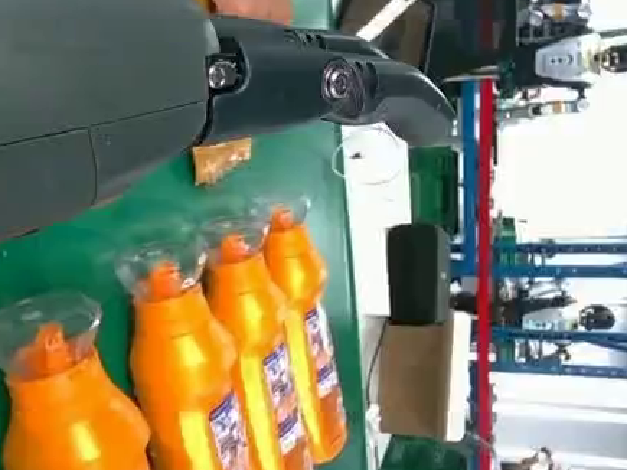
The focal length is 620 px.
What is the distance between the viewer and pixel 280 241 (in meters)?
0.62

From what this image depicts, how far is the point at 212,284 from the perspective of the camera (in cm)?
53.2

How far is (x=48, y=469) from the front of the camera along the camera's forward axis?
1.029 ft

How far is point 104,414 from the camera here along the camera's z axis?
0.33 metres

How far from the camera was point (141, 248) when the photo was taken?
1.541ft

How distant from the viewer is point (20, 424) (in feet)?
1.03
